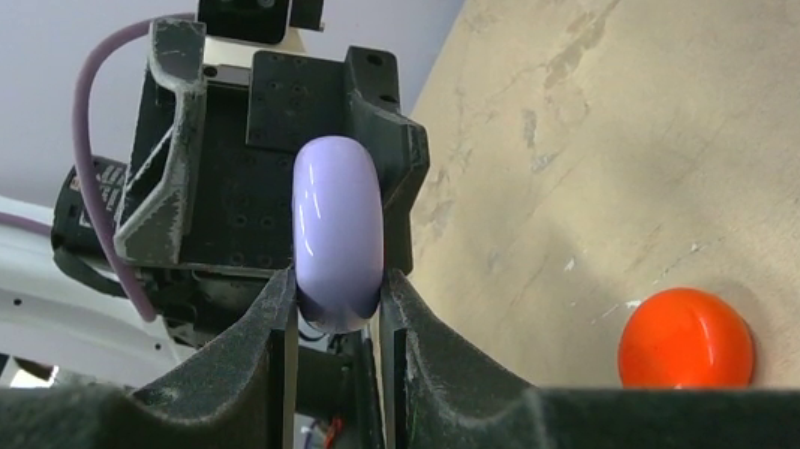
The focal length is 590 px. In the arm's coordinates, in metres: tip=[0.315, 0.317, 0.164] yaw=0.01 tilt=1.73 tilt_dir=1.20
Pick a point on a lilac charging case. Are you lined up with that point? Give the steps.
Lilac charging case: pixel (337, 201)
Going straight down, the gripper lands at: (790, 442)
Error right in the image ≈ 0.024 m (as if seen from straight overhead; perspective puts the point's pixel left of the landing spot)
Error up in the image ≈ -0.008 m (as if seen from straight overhead; perspective puts the point's pixel above the landing spot)
Image right, in the arm's axes = (cos(yaw), sin(yaw)) = (cos(0.01), sin(0.01)) = (1.000, 0.010)
Image up, in the arm's axes = (-sin(yaw), cos(yaw)) = (-0.010, 1.000)
Move = error right * image right + error up * image up = 0.024 * (1.000, 0.010) + (-0.008) * (-0.010, 1.000) = (0.024, -0.008) m
Goal = tip + move = (0.315, 0.317) + (0.024, -0.008) = (0.339, 0.309) m
Length of the move = sqrt(0.024^2 + (-0.008)^2) = 0.025 m
Lined up (within 0.02 m)? 0.025 >= 0.02, so no
